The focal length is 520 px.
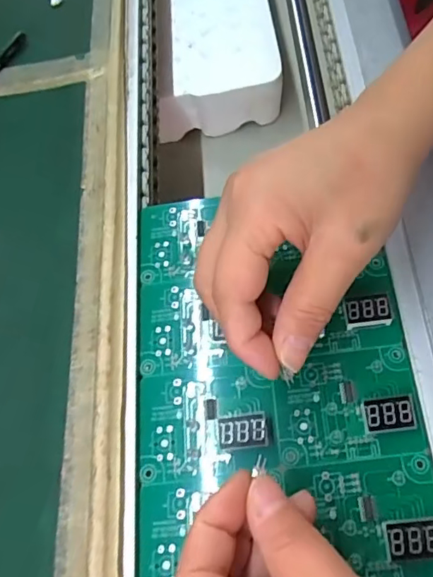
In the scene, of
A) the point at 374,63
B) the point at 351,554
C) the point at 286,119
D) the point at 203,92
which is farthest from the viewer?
the point at 286,119

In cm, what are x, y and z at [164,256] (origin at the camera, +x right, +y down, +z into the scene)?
(-2.9, -2.1, 30.9)

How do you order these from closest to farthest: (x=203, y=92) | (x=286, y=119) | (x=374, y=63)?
(x=374, y=63), (x=203, y=92), (x=286, y=119)

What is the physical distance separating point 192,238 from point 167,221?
0.066ft

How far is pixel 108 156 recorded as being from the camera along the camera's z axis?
32.6 centimetres

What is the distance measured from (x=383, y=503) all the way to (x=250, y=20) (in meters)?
0.383

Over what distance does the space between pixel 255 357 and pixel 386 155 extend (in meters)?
0.099

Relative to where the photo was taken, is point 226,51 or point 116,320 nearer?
point 116,320

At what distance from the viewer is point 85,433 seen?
0.267 m

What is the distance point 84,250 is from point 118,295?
0.113 ft

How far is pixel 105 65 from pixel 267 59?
0.460 feet

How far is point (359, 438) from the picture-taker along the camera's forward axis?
25.4cm

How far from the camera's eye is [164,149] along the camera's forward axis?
1.567ft

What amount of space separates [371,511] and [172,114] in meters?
0.340

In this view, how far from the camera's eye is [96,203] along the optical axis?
0.314 m

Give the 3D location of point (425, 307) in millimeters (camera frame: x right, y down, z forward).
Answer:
(107, 9, 260)

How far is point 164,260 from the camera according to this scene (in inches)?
12.12

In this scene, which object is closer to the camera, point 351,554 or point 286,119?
point 351,554

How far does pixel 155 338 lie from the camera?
0.292m

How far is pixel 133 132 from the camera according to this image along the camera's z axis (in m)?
0.345

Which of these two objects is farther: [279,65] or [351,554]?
[279,65]

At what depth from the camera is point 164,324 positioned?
0.293m

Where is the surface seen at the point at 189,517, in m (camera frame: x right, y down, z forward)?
(-0.011, 0.105, 0.258)
